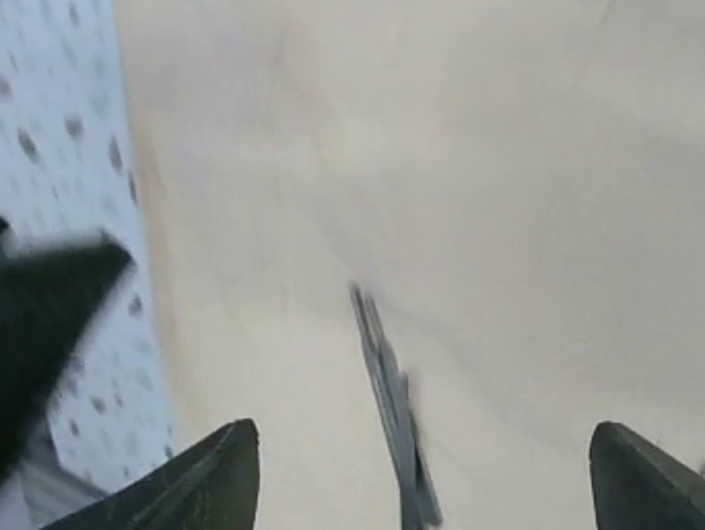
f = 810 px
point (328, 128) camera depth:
0.367 meters.
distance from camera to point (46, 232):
0.574 meters.
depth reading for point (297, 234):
0.401 meters.
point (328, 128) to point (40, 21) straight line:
0.228 meters.
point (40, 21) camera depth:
0.498 meters.
